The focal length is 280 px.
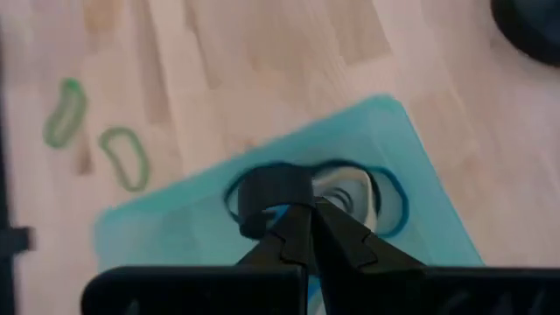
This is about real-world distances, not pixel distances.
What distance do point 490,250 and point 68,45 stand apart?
0.48m

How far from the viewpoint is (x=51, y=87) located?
311mm

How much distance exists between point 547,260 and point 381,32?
25.7 cm

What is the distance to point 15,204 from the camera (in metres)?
0.29

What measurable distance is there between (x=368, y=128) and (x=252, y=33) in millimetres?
158

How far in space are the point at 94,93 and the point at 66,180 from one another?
0.10 m

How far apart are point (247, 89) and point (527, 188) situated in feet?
0.91

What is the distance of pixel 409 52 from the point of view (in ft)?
0.93

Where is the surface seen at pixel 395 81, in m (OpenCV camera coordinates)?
(0.112, -0.077, 0.281)

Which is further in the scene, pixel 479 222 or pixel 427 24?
pixel 427 24

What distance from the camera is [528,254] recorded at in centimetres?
24.6

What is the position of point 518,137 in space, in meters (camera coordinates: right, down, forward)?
(0.221, -0.020, 0.263)

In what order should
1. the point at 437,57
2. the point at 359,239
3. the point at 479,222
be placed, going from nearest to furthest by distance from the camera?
the point at 359,239 < the point at 479,222 < the point at 437,57

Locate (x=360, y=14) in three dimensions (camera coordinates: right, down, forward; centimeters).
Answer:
(8.2, -15.1, 29.6)

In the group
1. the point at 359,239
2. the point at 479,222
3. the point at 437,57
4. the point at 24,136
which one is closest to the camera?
the point at 359,239

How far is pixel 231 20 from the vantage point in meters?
0.31

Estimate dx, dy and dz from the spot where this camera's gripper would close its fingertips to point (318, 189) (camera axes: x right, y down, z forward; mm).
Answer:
(24, 10, 158)

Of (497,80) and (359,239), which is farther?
(497,80)

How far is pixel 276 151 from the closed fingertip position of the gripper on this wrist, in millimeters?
173

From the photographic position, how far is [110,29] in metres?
0.32

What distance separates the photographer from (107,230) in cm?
28.0

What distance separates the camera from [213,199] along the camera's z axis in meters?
0.28

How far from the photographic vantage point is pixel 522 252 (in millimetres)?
247

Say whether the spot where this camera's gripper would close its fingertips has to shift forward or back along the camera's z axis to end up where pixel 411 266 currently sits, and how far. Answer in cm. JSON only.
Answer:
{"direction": "back", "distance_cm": 5.1}

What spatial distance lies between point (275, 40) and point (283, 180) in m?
0.23

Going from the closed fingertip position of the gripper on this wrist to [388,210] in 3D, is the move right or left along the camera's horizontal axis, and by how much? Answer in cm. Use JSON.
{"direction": "right", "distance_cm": 8.7}
